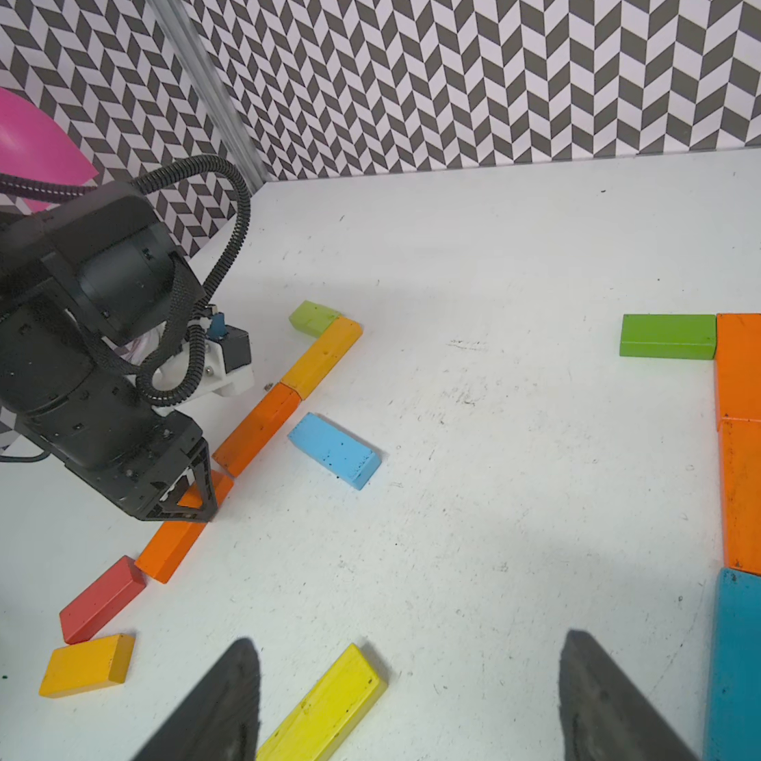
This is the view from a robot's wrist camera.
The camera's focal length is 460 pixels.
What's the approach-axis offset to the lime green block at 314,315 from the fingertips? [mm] about 410mm
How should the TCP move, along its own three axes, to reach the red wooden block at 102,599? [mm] left 215mm, down 195mm and forward 183mm
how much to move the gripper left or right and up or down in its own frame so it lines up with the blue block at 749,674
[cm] right 16.2cm and down 10.9cm
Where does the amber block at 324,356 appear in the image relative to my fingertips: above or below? above
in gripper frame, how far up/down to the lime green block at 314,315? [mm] down 57mm
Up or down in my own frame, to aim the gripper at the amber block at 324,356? down
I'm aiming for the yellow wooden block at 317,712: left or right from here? left
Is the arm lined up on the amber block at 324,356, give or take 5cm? nope
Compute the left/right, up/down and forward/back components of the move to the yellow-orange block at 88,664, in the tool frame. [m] left 0.208m, down 0.210m and forward 0.145m
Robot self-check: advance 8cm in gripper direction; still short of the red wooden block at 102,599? yep
